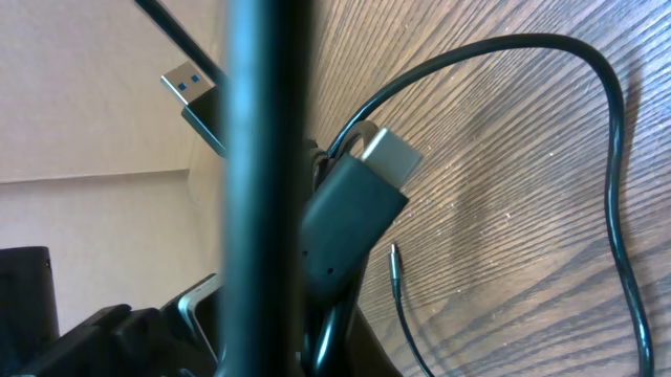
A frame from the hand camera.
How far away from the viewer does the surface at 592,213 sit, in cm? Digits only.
16.3
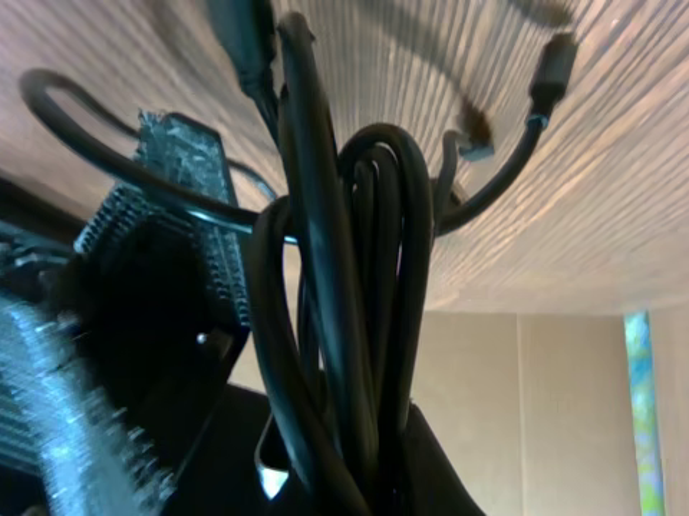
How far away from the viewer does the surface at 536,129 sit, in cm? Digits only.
19.6
